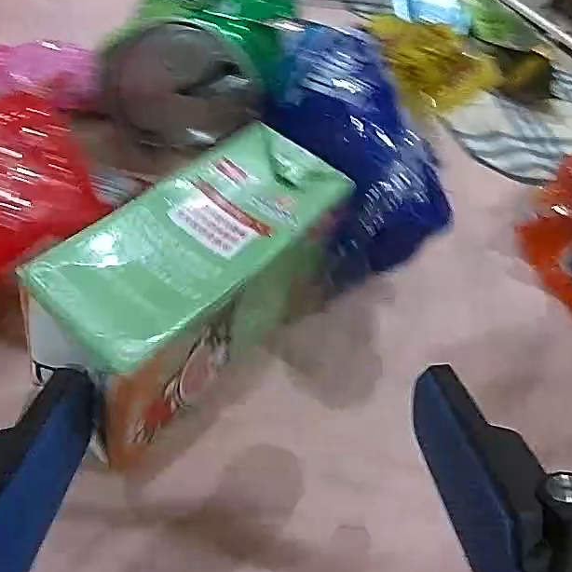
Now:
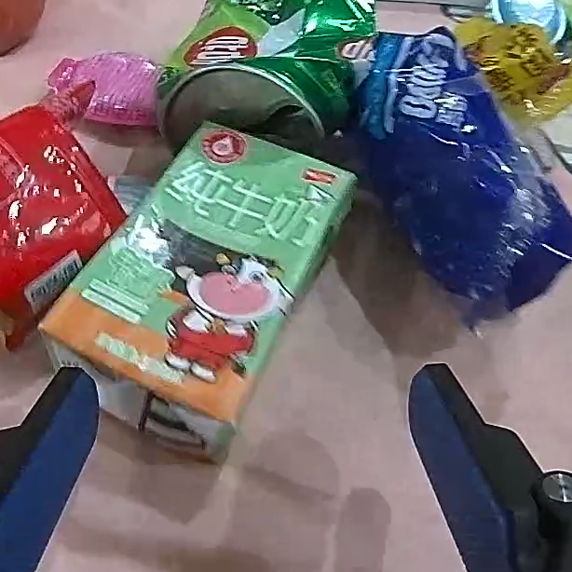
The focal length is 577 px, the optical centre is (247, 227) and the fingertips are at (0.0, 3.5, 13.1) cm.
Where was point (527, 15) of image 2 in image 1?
[435, 14]
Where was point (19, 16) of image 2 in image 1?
out of view
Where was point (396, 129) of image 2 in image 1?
[327, 121]
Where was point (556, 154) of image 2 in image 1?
[457, 140]
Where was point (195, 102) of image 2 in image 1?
[139, 92]
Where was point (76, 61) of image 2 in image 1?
[10, 48]
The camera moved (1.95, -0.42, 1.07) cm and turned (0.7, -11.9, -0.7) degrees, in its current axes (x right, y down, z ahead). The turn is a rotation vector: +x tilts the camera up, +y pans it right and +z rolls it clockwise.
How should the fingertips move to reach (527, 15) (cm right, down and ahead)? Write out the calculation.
Match in image 1: (435, 14)
Lens distortion: too large to triangulate
Depth by eye ~ 27.6 cm
Right of the camera ~ 15.5 cm
Down from the camera ~ -11.7 cm
Offset = (right, down, depth) - fingertips = (15.5, -11.7, 27.6) - (0.0, 3.5, 13.1) = (15.5, -15.2, 14.5) cm
Is that point where the fingertips would close? no
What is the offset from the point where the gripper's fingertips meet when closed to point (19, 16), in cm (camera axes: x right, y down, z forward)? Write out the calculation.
Match in image 1: out of view, so can't triangulate
Depth by eye ~ 23.7 cm
Right of the camera ~ -10.5 cm
Down from the camera ~ -9.7 cm
Offset = (right, down, depth) - fingertips = (-10.5, -9.7, 23.7) - (0.0, 3.5, 13.1) = (-10.5, -13.2, 10.6) cm
Is that point where the fingertips would close? no
